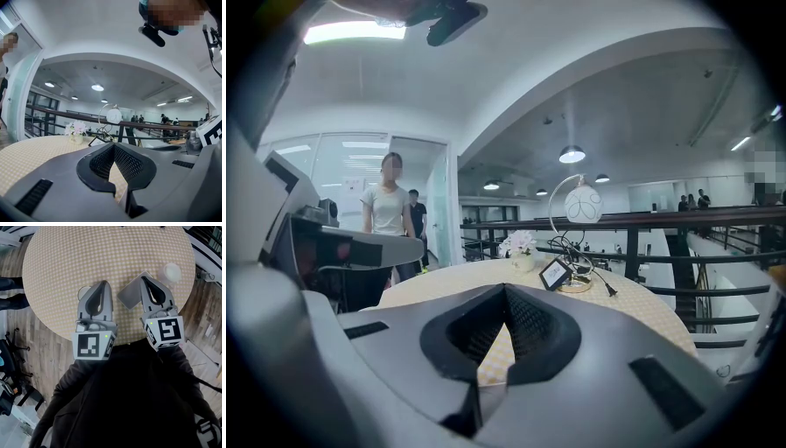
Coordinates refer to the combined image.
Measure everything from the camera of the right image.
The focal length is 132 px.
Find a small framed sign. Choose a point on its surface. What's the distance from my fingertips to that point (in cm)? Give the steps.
Where the fingertips would meet: pixel (499, 284), depth ≈ 10.7 cm
Small framed sign: pixel (556, 274), depth ≈ 44.5 cm
Ahead = object depth − fingertip depth = 44.5 − 10.7 = 33.8 cm
Right of the fingertips ≈ 18.4 cm
Down from the fingertips ≈ 13.5 cm
Total distance = √(ahead² + right² + down²) = √(33.8² + 18.4² + 13.5²) = 40.8 cm
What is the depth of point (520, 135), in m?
2.770
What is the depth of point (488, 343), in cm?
7.8
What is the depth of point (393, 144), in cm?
143.5
